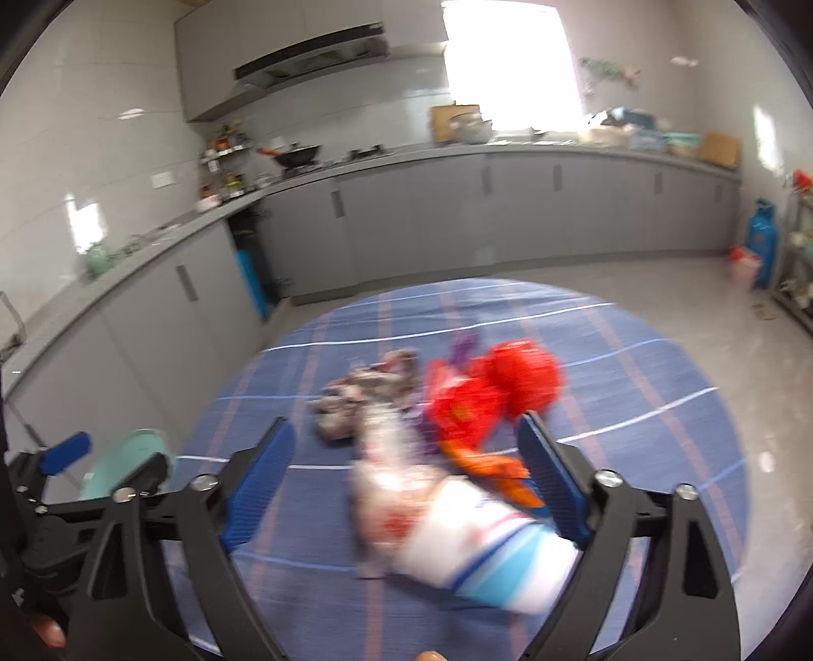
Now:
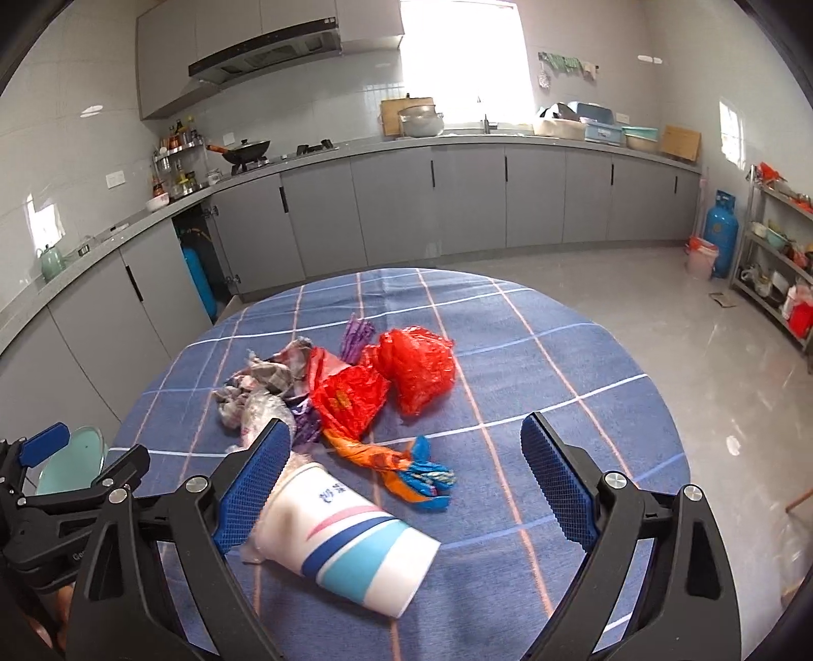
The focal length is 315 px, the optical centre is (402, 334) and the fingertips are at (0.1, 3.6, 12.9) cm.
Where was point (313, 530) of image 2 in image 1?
[466, 541]
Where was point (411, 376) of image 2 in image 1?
[528, 388]
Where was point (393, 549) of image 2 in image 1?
[537, 553]
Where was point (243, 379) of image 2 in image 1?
[345, 389]
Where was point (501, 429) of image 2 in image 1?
[600, 437]
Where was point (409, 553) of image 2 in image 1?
[552, 556]
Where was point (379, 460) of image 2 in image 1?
[503, 469]
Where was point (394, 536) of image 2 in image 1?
[538, 541]
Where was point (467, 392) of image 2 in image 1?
[568, 402]
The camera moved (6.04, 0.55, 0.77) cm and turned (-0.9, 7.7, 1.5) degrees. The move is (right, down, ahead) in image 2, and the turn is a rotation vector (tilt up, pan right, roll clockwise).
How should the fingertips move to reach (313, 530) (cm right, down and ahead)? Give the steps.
Same point in image 1: (466, 541)
Lens distortion: too large to triangulate
Depth by eye: about 12.7 cm
Right of the camera: about -4.3 cm
Down from the camera: about 9.6 cm
Offset = (right, down, depth) - fingertips = (-4.3, 9.6, 12.7) - (0.1, 3.6, 12.9) = (-4.4, 6.0, -0.2) cm
Between the fingers? no
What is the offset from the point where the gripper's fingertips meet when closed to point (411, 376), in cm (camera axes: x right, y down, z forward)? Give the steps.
Same point in image 1: (528, 388)
Lens distortion: too large to triangulate
Depth by eye: about 24.0 cm
Right of the camera = (x - centre x) * depth / focal length = (411 - 402) * 24.0 / 315 = 0.7 cm
Down from the camera = (y - centre y) * depth / focal length = (376 - 334) * 24.0 / 315 = 3.2 cm
Offset = (right, down, depth) - fingertips = (0.7, 3.2, 24.0) - (0.1, 3.6, 12.9) = (0.6, -0.4, 11.1) cm
Between the fingers? no
